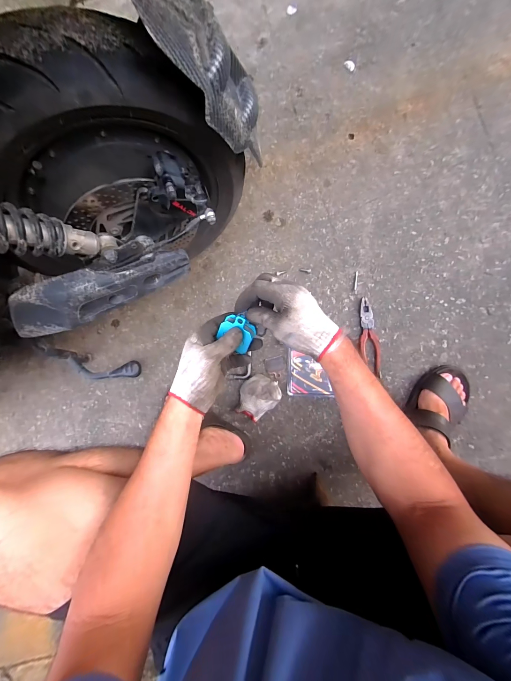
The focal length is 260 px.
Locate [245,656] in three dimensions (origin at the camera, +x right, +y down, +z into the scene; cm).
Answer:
(-0.8, 25.7, 21.3)

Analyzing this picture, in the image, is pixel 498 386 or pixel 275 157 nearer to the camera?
pixel 498 386

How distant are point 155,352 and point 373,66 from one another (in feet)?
3.27

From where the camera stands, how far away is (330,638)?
23.5 centimetres

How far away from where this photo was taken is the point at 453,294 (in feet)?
2.11

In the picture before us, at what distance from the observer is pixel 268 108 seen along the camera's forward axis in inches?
29.68

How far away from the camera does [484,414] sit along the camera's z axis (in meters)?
0.61

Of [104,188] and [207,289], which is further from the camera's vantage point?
[207,289]

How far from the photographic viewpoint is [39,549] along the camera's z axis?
271 millimetres

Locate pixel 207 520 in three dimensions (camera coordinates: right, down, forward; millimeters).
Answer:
(-71, 269, 391)

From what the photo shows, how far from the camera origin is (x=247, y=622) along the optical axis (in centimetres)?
24.1

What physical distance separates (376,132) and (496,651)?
946mm

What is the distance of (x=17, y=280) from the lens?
17.45 inches

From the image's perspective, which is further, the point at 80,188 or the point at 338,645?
the point at 80,188

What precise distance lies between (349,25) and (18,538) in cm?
129.9

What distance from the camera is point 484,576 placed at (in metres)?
0.22

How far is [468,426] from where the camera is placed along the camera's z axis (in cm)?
61.0

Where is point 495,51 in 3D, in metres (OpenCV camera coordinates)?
(0.615, -0.741, 0.671)

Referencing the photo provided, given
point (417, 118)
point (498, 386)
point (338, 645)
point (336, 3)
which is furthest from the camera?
point (336, 3)

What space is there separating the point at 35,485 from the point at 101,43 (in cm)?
47.0

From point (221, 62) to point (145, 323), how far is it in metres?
0.59

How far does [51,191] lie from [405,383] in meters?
0.77

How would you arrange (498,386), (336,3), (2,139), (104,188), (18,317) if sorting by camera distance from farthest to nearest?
(336,3)
(498,386)
(18,317)
(104,188)
(2,139)
